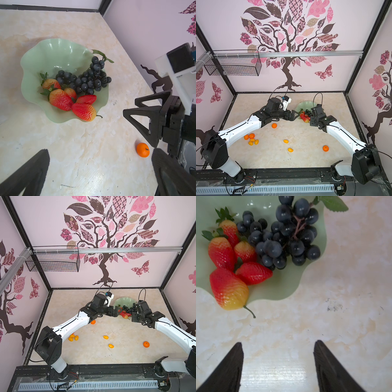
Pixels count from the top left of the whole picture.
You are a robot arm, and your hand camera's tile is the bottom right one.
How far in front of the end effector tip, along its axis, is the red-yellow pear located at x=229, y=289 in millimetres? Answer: 72
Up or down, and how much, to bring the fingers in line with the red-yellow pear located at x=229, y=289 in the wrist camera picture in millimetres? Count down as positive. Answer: -3
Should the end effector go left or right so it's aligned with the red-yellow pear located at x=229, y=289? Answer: left
